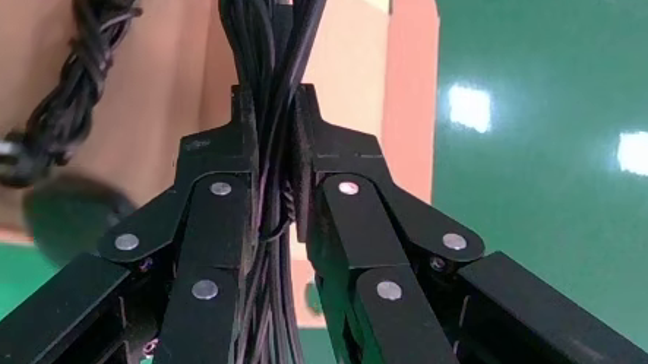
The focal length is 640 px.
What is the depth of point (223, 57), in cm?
45.6
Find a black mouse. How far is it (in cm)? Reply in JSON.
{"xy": [73, 214], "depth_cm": 40.8}
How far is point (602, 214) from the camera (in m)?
0.665
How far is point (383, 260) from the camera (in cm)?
9.3
